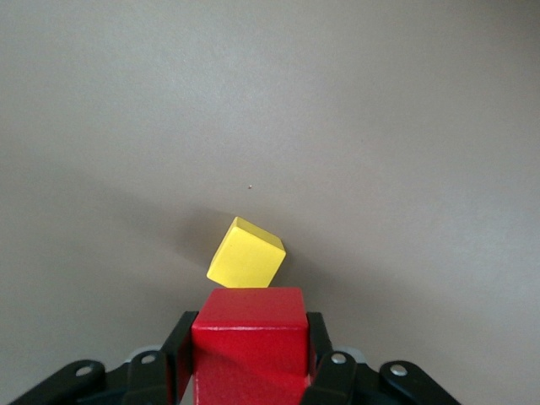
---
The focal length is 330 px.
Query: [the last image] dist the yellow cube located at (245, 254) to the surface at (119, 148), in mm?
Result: 151 mm
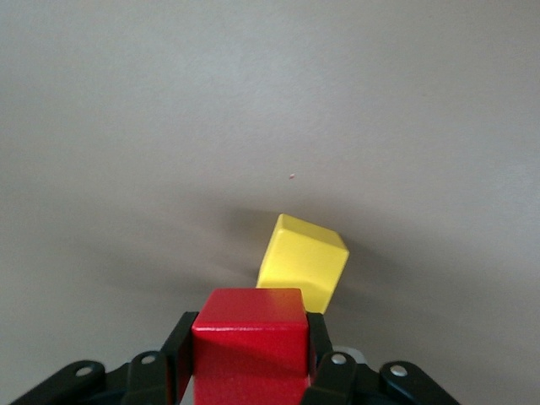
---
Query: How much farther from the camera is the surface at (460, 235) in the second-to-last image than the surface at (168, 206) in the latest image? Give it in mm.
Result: 72 mm
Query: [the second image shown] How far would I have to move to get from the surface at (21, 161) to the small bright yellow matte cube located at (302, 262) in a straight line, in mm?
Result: 236 mm
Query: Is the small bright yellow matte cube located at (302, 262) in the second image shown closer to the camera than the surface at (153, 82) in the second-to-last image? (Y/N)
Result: Y
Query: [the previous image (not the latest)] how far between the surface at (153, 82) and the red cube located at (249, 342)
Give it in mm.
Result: 246 mm
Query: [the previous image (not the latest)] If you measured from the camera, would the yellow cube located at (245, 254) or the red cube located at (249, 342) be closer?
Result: the red cube
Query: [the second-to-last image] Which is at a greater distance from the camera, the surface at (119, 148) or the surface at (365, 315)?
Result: the surface at (365, 315)
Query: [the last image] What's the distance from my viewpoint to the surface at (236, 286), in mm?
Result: 275 mm
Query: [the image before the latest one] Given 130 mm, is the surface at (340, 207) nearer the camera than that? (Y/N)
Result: N
